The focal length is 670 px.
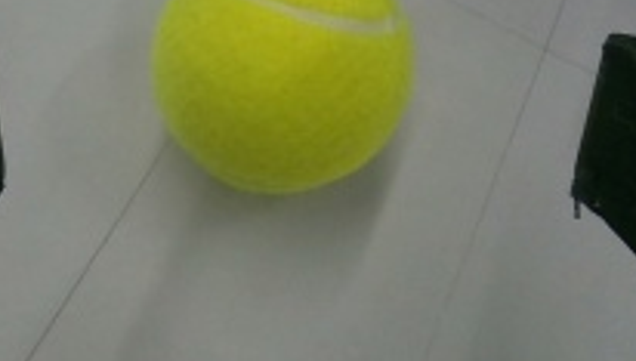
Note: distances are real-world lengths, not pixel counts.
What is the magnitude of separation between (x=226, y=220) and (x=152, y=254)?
23 mm

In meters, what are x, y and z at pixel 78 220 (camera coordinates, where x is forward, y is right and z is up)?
(0.180, -0.066, -0.011)

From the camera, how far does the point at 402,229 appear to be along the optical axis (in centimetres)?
20.1

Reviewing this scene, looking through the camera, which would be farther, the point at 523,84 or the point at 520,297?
the point at 523,84

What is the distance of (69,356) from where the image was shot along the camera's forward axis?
0.168 metres

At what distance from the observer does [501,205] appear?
0.211m

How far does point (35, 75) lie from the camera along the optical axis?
19.1cm

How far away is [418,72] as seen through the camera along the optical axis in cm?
22.1

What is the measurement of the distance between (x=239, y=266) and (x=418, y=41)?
0.098 m

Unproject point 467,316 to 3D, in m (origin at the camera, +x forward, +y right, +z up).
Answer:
(0.196, 0.041, -0.037)

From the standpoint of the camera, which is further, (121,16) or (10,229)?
(121,16)

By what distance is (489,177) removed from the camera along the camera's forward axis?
0.214 metres

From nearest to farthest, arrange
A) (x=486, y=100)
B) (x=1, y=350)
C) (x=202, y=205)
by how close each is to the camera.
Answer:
(x=1, y=350), (x=202, y=205), (x=486, y=100)

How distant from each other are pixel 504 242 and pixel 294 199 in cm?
6.4

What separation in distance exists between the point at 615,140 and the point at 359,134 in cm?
7.1

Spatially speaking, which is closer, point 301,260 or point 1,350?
point 1,350

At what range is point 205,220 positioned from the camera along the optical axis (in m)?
0.189

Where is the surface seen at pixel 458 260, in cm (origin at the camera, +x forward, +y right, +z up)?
(20.2, 4.0, -2.3)

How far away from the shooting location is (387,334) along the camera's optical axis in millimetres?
190

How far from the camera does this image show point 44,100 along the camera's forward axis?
19.0 centimetres

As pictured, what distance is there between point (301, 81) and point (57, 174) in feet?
0.271

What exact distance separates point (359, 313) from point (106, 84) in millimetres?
99

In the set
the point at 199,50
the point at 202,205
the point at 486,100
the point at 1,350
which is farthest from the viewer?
the point at 486,100
